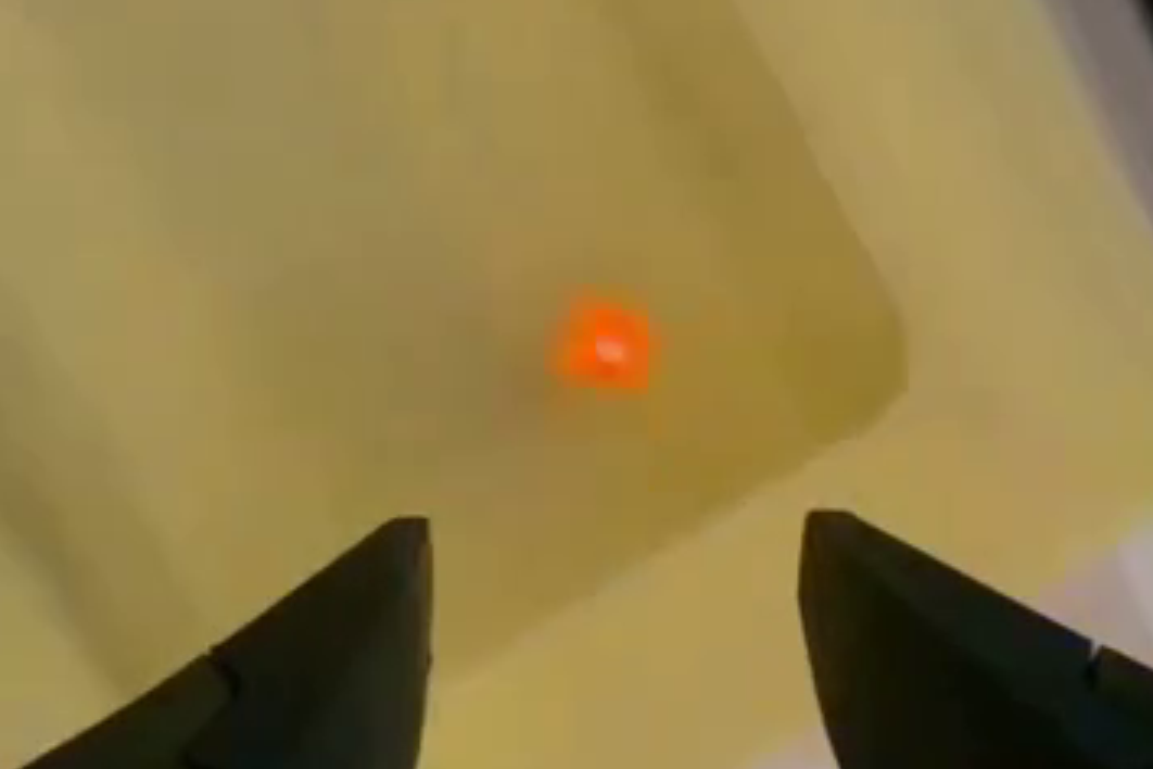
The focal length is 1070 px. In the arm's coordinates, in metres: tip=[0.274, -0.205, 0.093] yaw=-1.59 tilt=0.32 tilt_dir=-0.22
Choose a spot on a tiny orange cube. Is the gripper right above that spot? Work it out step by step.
Tiny orange cube: at (604, 347)
Where the gripper would land: (558, 467)
Error right in the image ≈ 0.010 m
Error up in the image ≈ 0.025 m
Image right, in the arm's axes = (cos(yaw), sin(yaw)) = (cos(-1.59), sin(-1.59)) = (-0.019, -1.000)
Image up, in the arm's axes = (-sin(yaw), cos(yaw)) = (1.000, -0.019)
Move = error right * image right + error up * image up = 0.010 * (-0.019, -1.000) + 0.025 * (1.000, -0.019) = (0.025, -0.010) m
Goal = tip + move = (0.274, -0.205) + (0.025, -0.010) = (0.299, -0.215) m
Distance to move = sqrt(0.025^2 + (-0.010)^2) = 0.027 m
Lined up (within 0.02 m)? 0.027 >= 0.02, so no
